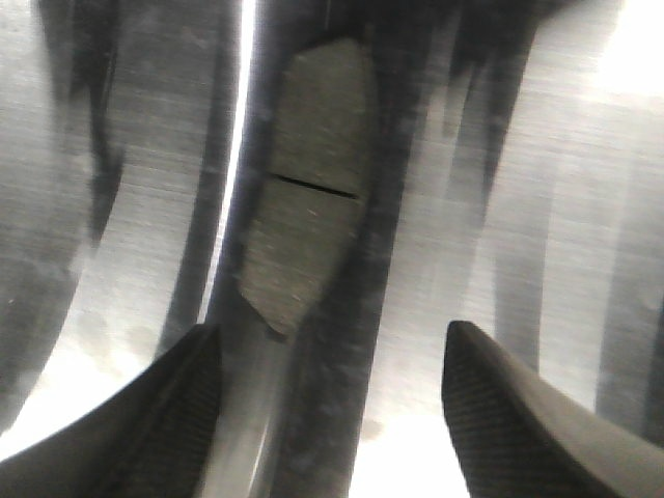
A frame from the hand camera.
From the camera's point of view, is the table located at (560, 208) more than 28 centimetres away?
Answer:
no
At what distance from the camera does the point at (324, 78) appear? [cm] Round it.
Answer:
I'd estimate 17 centimetres.
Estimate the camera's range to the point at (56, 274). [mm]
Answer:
Roughly 206 millimetres.
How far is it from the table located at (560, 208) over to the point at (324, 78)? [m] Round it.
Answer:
About 0.09 metres.
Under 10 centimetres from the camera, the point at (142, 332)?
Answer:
no
